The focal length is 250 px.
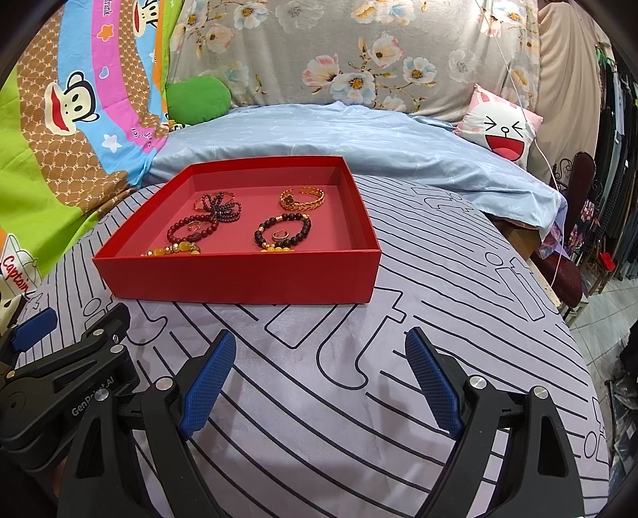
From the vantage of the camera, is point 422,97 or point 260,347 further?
point 422,97

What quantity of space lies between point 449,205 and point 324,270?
288mm

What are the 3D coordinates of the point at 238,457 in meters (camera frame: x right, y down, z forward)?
(-0.045, 0.105, 0.101)

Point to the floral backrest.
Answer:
(359, 52)

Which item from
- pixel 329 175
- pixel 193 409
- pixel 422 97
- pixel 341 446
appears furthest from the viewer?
pixel 422 97

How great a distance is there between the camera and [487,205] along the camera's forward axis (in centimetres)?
46.8

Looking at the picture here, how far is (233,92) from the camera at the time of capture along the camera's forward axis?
37.89 inches

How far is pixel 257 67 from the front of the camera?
2.850 feet

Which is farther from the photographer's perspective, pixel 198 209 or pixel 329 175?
pixel 329 175

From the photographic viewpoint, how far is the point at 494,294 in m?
0.194

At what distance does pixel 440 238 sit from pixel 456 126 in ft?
3.577

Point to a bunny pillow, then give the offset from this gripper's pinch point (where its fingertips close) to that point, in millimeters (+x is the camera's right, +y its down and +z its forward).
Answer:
(501, 128), offset (781, -643, 594)

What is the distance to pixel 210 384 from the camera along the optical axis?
0.080 meters

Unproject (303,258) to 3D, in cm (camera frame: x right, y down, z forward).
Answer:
(-1.0, -0.6, 15.3)

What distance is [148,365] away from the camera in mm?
137

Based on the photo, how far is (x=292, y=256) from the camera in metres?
0.152

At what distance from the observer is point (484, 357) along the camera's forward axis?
14.6 centimetres

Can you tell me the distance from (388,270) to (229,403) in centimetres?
17.0

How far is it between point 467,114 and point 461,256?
1.068 metres
